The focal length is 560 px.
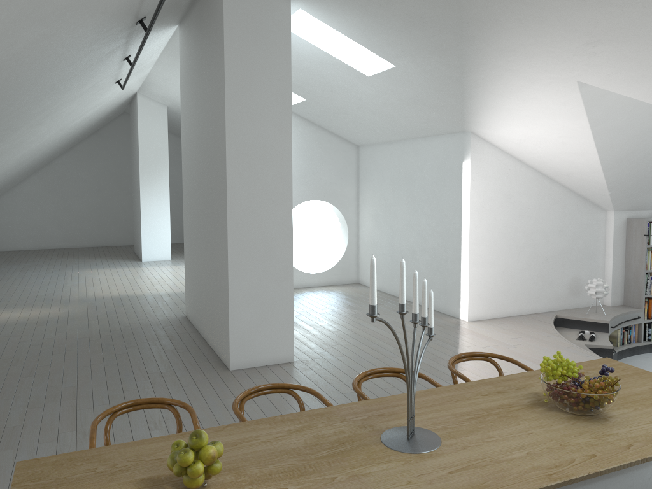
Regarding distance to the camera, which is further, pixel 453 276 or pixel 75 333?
pixel 453 276

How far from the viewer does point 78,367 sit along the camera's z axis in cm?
596

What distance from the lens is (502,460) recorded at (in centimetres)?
230

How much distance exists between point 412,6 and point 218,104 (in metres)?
2.17

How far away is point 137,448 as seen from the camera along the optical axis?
2408mm

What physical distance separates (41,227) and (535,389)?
54.7ft

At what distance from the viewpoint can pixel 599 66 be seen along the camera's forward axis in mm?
4886

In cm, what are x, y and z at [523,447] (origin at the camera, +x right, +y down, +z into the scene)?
(84, 94, 240)

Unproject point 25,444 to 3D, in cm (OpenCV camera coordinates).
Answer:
(-224, 161, 420)

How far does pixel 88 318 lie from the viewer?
8134 mm

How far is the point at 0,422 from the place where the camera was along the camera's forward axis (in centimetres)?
458

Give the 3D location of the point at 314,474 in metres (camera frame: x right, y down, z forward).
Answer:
(-0.05, 0.96, 2.19)

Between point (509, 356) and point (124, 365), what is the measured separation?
4.19 meters

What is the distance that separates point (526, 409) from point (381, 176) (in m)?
7.33

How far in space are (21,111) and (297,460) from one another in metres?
5.59

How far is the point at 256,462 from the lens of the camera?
228 centimetres

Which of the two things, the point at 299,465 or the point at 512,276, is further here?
the point at 512,276

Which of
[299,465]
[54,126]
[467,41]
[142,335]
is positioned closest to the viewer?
[299,465]

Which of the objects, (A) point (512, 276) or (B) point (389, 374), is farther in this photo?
(A) point (512, 276)

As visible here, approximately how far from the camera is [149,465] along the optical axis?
7.43ft

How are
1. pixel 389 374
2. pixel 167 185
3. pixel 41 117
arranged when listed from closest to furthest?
pixel 389 374 < pixel 41 117 < pixel 167 185

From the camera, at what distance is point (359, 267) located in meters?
10.8

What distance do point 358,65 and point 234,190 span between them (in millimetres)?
2504
